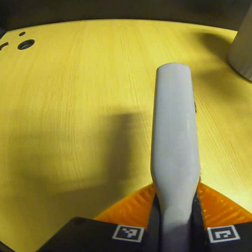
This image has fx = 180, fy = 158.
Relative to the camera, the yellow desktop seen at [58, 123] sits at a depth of 28.6 cm.
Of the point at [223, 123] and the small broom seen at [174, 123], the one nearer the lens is the small broom seen at [174, 123].
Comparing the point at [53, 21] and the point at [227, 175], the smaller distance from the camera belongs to the point at [227, 175].
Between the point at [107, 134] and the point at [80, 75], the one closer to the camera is the point at [107, 134].
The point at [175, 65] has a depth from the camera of 14.9 cm.
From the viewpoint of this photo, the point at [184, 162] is 11.0 cm away.
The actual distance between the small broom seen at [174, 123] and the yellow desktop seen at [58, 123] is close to 22.3 cm.
